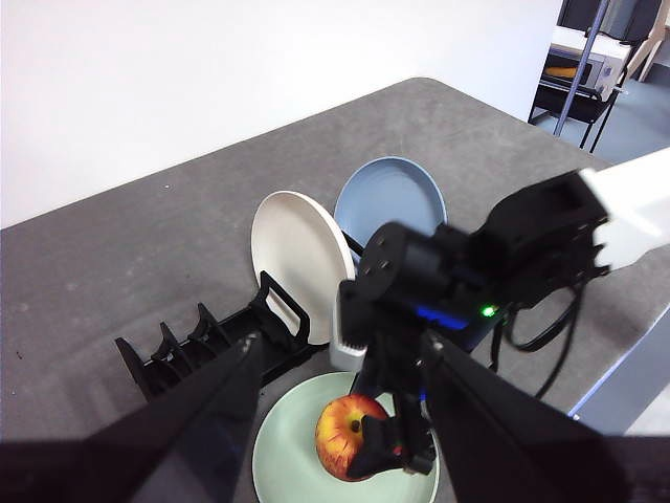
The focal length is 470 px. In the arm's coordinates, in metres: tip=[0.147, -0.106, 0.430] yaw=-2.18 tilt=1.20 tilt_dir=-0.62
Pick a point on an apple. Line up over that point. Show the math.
Apple: at (352, 434)
Where the gripper would land: below the image
Error right in the image ~ 0.013 m
Error up in the image ~ 0.119 m
Image right, in the arm's axes = (cos(yaw), sin(yaw)) = (cos(-2.18), sin(-2.18)) = (-0.572, -0.820)
Image up, in the arm's axes = (-sin(yaw), cos(yaw)) = (0.820, -0.572)
Move = error right * image right + error up * image up = 0.013 * (-0.572, -0.820) + 0.119 * (0.820, -0.572) = (0.090, -0.079) m
Goal = tip + move = (0.147, -0.106) + (0.090, -0.079) = (0.237, -0.185) m
Distance to move = sqrt(0.090**2 + (-0.079)**2) = 0.120 m
Lined up to begin with (within 0.02 m)? 0.120 >= 0.02, so no
